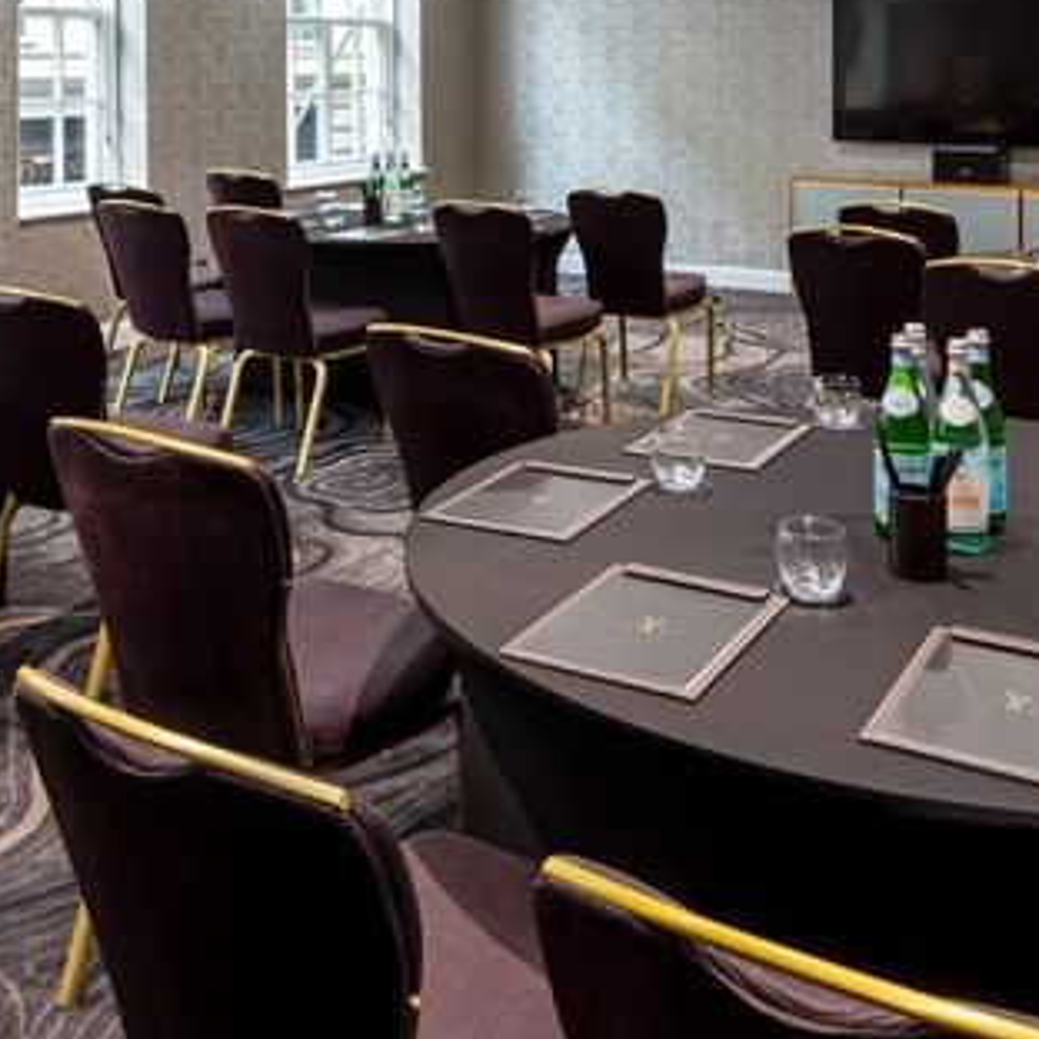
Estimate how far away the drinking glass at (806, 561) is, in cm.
189.0
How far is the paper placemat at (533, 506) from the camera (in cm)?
233.0
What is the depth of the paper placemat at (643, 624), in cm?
179.6
